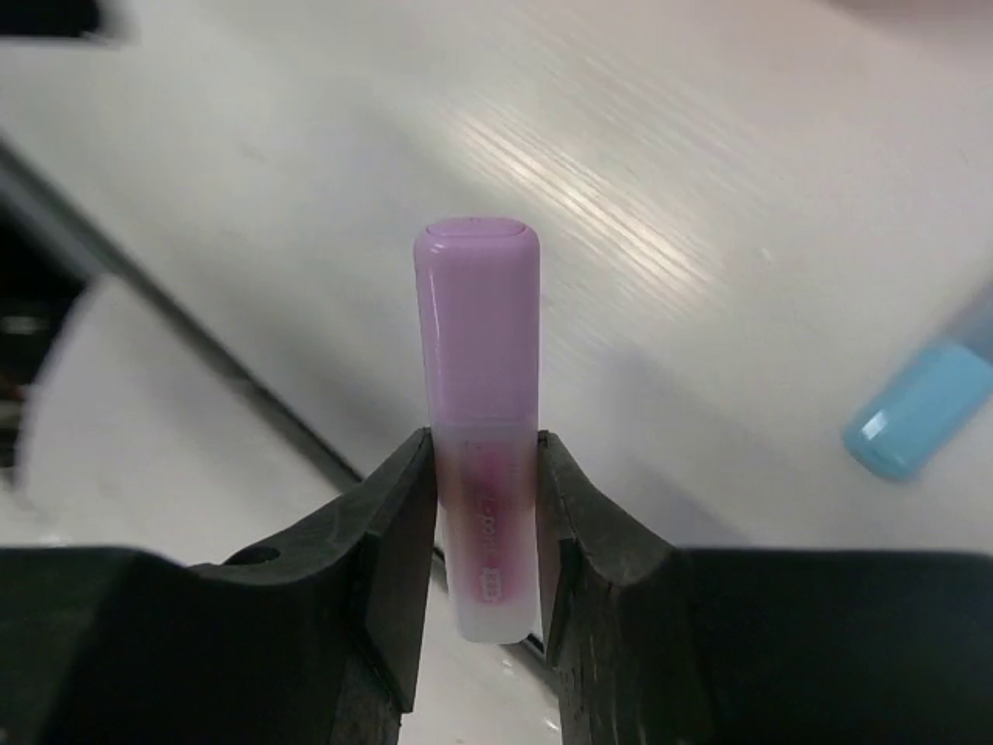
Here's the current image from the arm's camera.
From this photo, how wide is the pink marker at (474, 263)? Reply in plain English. The width across the pink marker at (474, 263) works out to 2.2 centimeters.
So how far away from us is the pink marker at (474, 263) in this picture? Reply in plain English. From the viewpoint of this photo, the pink marker at (474, 263) is 10.9 centimeters away.
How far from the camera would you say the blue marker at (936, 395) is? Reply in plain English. The blue marker at (936, 395) has a depth from the camera of 18.7 centimeters.
